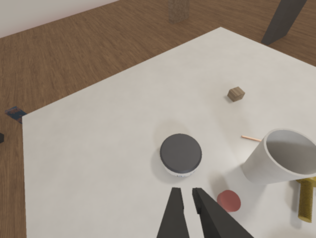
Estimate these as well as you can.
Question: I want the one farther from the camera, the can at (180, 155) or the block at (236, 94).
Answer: The block is further.

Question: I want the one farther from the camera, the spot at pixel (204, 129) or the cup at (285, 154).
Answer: The spot at pixel (204, 129) is further.

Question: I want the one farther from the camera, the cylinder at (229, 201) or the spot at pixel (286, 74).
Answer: The spot at pixel (286, 74) is further.

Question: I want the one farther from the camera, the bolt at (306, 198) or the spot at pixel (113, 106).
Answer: The spot at pixel (113, 106) is further.

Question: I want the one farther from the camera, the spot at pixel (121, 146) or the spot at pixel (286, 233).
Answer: The spot at pixel (121, 146) is further.

